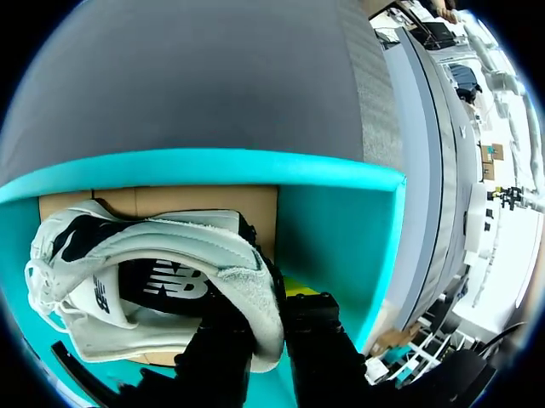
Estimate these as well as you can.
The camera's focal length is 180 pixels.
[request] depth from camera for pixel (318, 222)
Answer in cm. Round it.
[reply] 12 centimeters
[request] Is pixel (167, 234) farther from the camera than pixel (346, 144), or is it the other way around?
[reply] pixel (346, 144)
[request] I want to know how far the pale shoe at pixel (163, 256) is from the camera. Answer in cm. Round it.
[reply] 7 centimeters
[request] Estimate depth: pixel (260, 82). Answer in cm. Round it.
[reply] 17 centimeters
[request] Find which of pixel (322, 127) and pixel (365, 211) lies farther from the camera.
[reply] pixel (322, 127)
